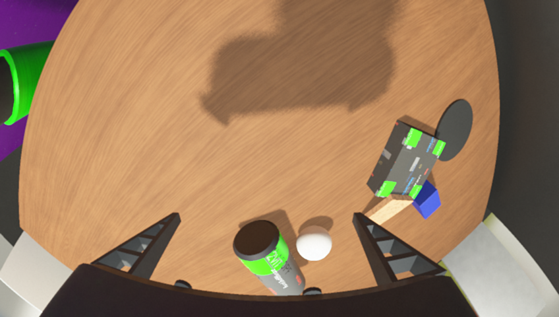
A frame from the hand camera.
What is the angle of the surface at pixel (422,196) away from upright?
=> 0 degrees
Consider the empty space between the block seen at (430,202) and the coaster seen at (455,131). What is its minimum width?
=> 3 cm
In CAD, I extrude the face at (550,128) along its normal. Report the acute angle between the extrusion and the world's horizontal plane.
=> 0 degrees
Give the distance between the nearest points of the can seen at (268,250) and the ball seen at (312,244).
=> 1 cm
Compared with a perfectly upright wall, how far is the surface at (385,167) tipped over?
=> 0 degrees
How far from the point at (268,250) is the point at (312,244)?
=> 6 cm
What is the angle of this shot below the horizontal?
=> 59 degrees
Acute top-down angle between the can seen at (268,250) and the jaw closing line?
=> 73 degrees
